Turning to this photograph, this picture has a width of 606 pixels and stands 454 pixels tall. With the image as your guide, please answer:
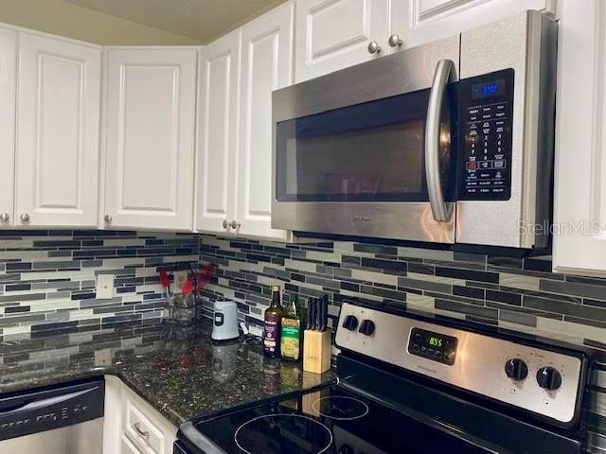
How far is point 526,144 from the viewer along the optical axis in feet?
2.72

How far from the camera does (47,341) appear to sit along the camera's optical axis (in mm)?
1975

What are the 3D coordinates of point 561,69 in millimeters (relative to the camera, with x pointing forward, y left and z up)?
(830, -453, 277)

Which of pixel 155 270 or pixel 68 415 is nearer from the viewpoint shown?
pixel 68 415

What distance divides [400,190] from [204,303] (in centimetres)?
165

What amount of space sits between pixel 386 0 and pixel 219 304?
1.38m

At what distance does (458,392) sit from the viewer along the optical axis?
4.07 ft

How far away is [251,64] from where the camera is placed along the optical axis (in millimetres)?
1634

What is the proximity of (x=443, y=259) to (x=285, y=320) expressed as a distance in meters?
0.64

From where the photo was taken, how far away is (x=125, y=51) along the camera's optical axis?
6.42ft

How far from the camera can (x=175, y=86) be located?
195cm

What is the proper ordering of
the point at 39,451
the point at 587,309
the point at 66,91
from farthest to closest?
the point at 66,91
the point at 39,451
the point at 587,309

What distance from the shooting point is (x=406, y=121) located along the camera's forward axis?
1038 mm

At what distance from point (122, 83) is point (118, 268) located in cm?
88

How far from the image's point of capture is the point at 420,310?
1.43 meters

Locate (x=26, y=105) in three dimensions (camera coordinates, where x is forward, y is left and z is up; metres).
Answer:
(1.78, 1.04, 0.46)

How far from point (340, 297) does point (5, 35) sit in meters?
1.55

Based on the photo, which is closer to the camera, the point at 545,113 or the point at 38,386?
the point at 545,113

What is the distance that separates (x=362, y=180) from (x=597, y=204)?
0.51 m

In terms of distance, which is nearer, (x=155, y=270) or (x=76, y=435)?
(x=76, y=435)

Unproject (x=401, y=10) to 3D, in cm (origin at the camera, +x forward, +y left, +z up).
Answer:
(110, -23, 50)

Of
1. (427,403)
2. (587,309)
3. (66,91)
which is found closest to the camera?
(587,309)

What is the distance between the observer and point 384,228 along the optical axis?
1.07m
